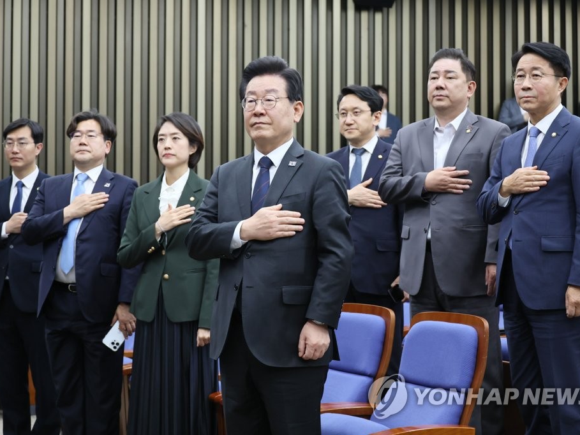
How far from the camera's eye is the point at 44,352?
3562 mm

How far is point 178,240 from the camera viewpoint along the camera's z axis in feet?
9.94

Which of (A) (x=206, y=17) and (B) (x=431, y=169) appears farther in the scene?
(A) (x=206, y=17)

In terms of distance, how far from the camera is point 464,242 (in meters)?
2.87

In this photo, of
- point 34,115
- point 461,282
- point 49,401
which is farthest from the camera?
point 34,115

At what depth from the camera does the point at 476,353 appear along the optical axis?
232cm

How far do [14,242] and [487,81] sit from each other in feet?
16.6

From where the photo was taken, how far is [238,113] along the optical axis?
6.69 metres

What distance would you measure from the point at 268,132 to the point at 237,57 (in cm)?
469

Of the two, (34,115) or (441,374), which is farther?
(34,115)

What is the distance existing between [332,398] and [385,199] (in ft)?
2.88

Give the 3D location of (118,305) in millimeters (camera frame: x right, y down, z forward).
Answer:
(-787, 407, 3223)

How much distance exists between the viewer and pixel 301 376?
2009 millimetres

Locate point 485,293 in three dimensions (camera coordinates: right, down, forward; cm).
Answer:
(79, 31, 287)

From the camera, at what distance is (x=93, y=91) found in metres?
6.40

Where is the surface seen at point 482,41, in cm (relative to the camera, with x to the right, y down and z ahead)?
(191, -174, 699)

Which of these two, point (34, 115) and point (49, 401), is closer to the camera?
point (49, 401)

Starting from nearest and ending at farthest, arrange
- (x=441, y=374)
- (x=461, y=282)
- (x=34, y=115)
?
1. (x=441, y=374)
2. (x=461, y=282)
3. (x=34, y=115)

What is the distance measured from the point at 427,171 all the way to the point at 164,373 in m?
1.42

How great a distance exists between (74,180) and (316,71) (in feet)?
12.2

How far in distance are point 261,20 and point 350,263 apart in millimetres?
5020

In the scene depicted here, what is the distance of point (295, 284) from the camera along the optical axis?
6.65 ft

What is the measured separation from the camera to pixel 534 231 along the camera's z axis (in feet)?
8.19
